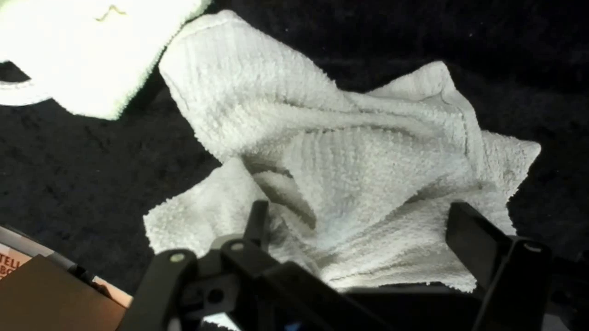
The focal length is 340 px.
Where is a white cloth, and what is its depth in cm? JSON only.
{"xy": [360, 162], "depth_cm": 15.1}
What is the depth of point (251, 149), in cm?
16.3
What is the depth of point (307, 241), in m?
0.149
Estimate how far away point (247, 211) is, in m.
0.149
